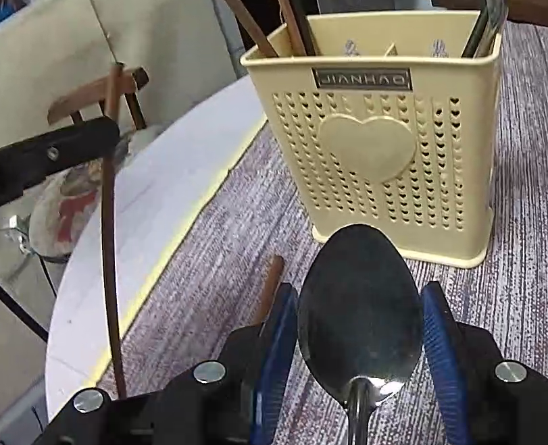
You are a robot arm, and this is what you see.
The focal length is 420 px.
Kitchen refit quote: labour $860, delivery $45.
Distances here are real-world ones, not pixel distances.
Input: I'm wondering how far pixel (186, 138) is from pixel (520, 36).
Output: 0.483 m.
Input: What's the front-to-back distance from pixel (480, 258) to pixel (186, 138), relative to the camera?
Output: 0.258 m.
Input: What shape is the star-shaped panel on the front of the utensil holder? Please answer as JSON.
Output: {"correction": "the panel is not star-shaped", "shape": "heart"}
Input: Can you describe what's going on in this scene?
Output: A black gripper is at a table covered with a streaky greyish cloth, with a shiny spoon between its jaws. Behind it stands a cream plastic holder full of small holes, with chopsticks and other utensils in it. A wooden chair is visible in the background to the left.
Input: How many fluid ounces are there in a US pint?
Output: 16 fluid ounces
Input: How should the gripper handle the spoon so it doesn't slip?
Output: Grip it firmly from both sides and move it slowly, since its smooth metal surface could slide.
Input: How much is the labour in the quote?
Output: $860
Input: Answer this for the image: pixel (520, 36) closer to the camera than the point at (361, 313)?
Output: No.
